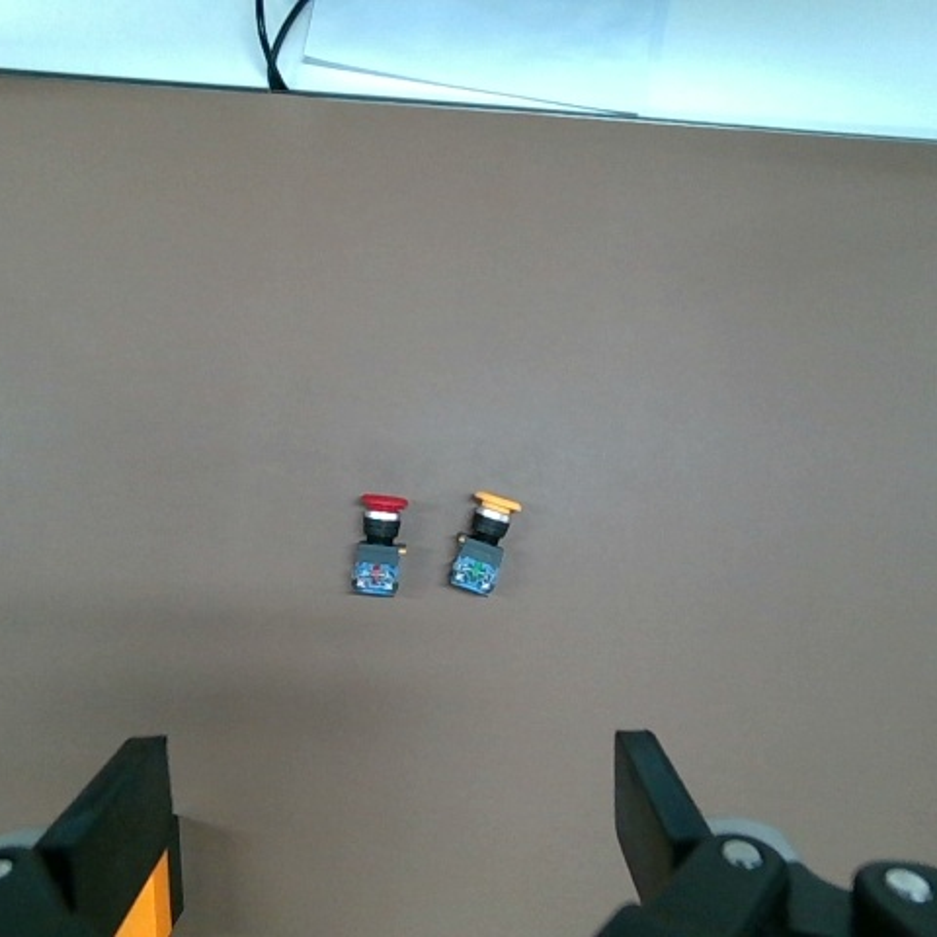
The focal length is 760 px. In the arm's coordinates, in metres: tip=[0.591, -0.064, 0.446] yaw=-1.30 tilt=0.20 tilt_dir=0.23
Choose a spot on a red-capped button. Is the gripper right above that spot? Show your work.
Red-capped button: at (379, 502)
Spot straight below the gripper: (420, 589)
Error right in the image ≈ -0.032 m
Error up in the image ≈ 0.069 m
Image right, in the arm's axes = (cos(yaw), sin(yaw)) = (cos(-1.30), sin(-1.30)) = (0.267, -0.964)
Image up, in the arm's axes = (-sin(yaw), cos(yaw)) = (0.964, 0.267)
Move = error right × image right + error up × image up = -0.032 × (0.267, -0.964) + 0.069 × (0.964, 0.267) = (0.058, 0.049) m
New position = tip + move = (0.591, -0.064) + (0.058, 0.049) = (0.649, -0.015) m
Length of the move = √(0.058² + 0.049²) = 0.076 m
Lined up (within 0.02 m)? 0.076 ≥ 0.02, so no
